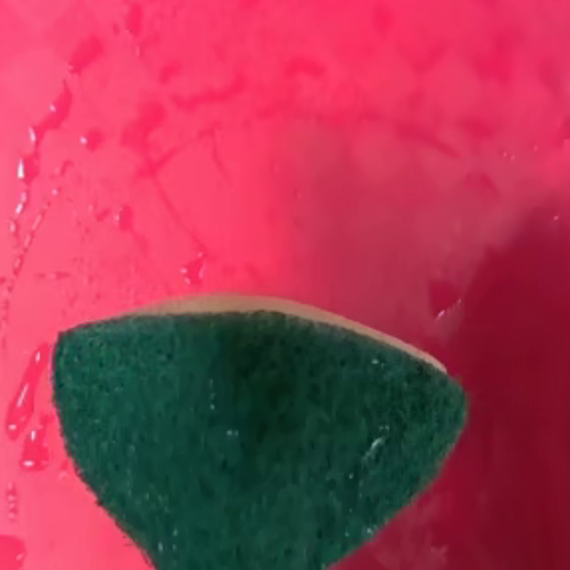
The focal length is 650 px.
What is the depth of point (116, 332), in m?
0.07
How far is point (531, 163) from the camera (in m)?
0.16
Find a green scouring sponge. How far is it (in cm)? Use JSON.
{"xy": [263, 424], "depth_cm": 7.1}
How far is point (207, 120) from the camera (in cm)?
14.9
